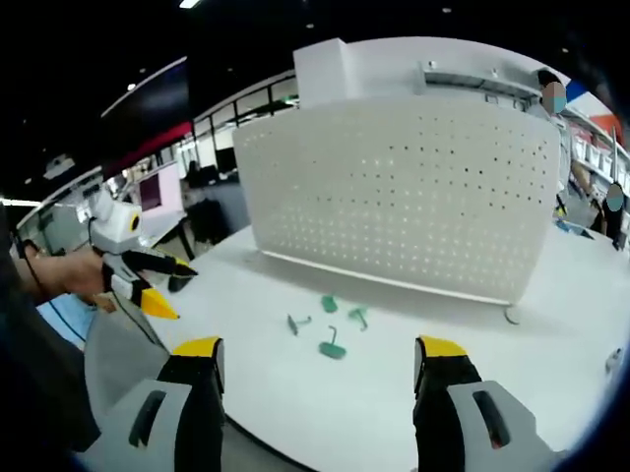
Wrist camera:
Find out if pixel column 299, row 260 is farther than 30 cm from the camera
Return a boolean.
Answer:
True
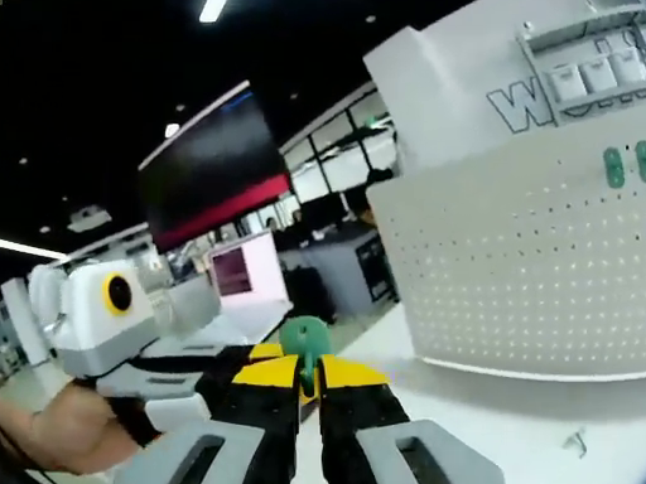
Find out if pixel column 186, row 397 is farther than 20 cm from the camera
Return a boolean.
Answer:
False
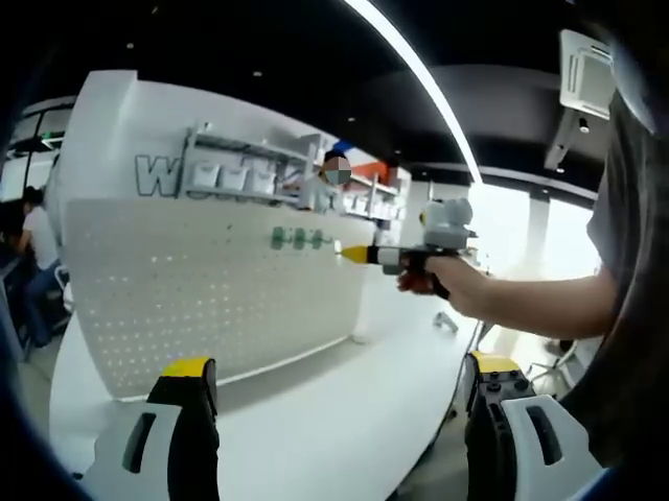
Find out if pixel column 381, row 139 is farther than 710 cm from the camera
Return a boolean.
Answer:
False
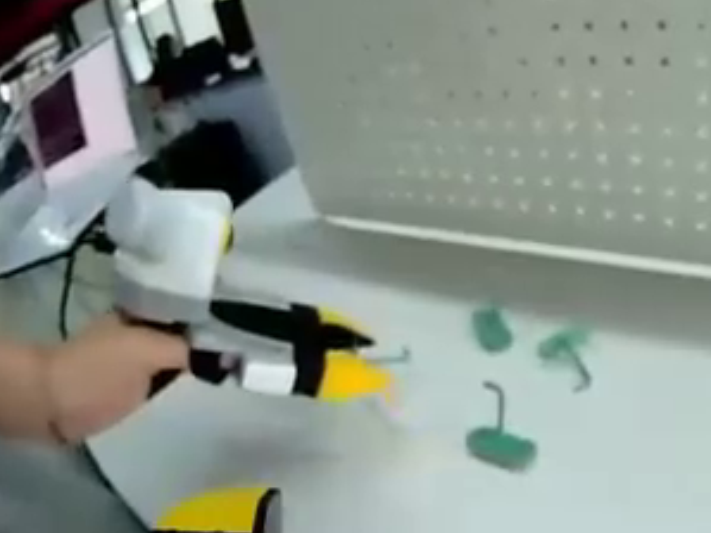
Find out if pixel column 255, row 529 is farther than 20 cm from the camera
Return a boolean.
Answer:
False
